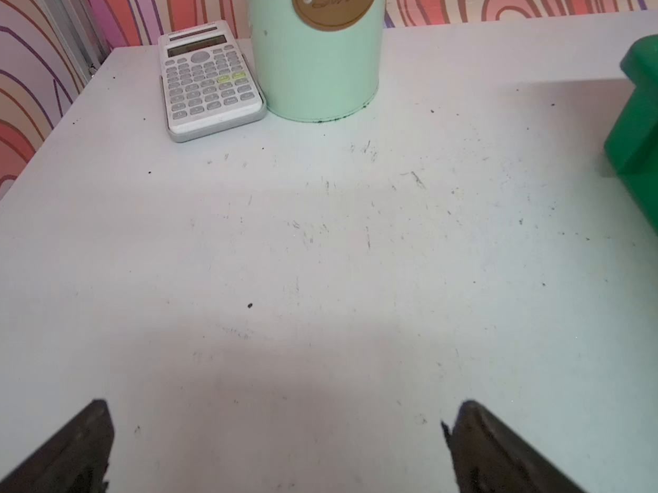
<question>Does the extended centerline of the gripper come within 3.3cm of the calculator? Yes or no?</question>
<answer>no</answer>
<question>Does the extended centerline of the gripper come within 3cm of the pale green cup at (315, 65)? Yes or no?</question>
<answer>no</answer>
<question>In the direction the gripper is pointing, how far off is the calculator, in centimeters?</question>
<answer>24.2</answer>
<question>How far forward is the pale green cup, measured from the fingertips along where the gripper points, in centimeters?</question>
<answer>20.5</answer>
